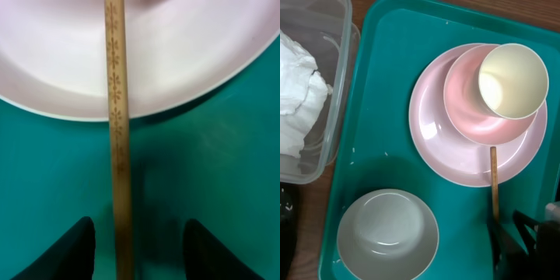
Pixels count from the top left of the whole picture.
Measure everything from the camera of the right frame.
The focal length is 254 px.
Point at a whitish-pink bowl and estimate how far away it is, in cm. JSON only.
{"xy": [467, 109], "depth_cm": 33.1}
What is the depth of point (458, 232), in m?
0.355
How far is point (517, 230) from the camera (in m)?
0.329
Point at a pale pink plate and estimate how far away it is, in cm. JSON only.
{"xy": [441, 148], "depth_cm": 34.0}
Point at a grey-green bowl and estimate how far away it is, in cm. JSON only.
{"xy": [387, 236], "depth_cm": 34.2}
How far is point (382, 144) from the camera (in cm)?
33.6
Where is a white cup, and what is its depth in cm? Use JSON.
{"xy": [514, 70], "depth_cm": 29.1}
